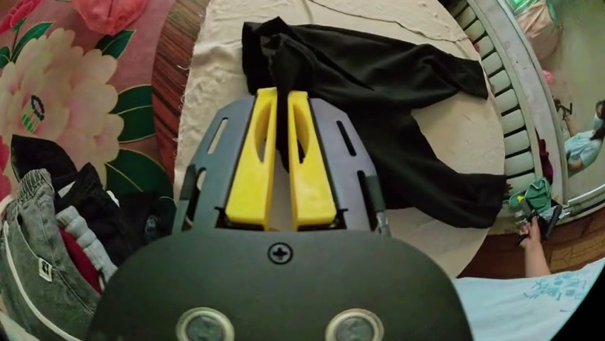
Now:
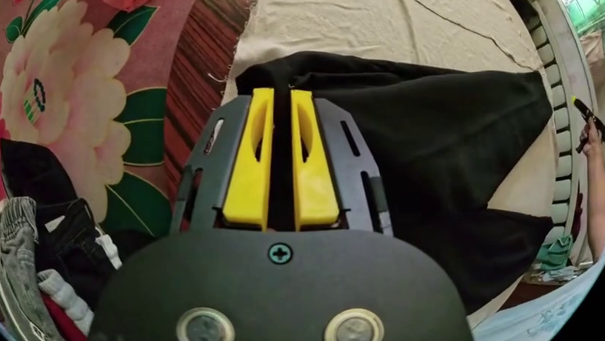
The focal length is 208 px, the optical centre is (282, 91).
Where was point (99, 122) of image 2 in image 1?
[97, 117]
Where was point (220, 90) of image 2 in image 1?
[185, 74]
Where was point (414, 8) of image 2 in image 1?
[318, 11]
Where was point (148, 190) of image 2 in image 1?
[139, 158]
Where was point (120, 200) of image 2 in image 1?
[117, 172]
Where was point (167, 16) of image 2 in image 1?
[143, 37]
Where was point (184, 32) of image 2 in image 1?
[160, 44]
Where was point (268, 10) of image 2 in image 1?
[212, 24]
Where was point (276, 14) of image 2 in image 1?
[217, 26]
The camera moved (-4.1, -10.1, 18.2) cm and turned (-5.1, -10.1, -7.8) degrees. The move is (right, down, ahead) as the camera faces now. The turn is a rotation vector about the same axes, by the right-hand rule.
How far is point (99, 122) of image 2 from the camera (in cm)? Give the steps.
Match in image 1: (97, 117)
Lens distortion: too large to triangulate
Depth ≈ 33.4 cm
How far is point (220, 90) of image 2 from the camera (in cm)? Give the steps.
Match in image 1: (185, 74)
Lens distortion: too large to triangulate
Depth ≈ 28.2 cm
